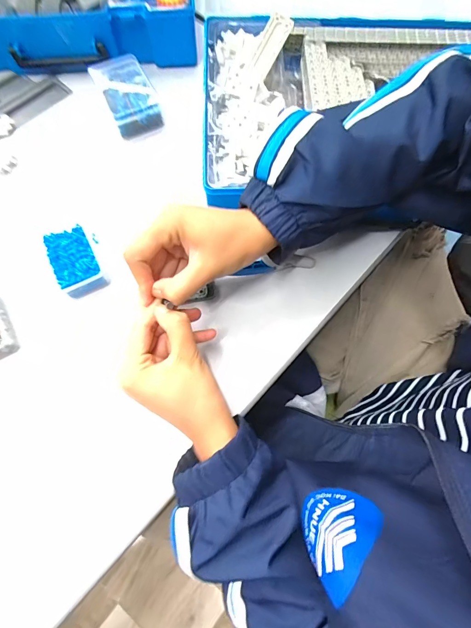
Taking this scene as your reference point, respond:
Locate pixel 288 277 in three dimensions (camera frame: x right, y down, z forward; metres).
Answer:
(0.059, -0.040, 0.376)

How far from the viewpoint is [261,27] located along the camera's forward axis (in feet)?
1.361

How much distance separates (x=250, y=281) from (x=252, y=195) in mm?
106

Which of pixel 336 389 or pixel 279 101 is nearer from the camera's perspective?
pixel 279 101

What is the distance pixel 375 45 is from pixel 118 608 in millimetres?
1159

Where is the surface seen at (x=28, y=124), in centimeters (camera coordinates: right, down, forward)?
(-26.5, -24.3, 43.1)

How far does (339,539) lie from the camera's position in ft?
0.628

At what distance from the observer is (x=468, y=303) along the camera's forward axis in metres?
0.576

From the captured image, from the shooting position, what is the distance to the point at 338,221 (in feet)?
0.961

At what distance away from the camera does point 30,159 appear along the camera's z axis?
41.4 cm

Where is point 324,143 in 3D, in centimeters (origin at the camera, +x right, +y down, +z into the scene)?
(7.1, -13.7, 27.0)

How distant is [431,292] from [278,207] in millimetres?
339

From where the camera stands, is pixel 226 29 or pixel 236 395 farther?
pixel 226 29

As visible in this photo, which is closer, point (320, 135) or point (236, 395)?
point (320, 135)

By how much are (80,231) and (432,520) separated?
15.00 inches

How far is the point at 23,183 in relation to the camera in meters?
0.407

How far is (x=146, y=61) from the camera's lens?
1.508 ft

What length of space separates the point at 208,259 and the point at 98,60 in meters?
0.381

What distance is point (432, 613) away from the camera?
137 millimetres

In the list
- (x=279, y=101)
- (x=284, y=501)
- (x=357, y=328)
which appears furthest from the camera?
(x=357, y=328)

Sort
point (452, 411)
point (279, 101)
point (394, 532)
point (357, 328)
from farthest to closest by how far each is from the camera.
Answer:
point (357, 328)
point (279, 101)
point (452, 411)
point (394, 532)

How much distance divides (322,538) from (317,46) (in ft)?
1.656

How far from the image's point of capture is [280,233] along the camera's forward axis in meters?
0.280
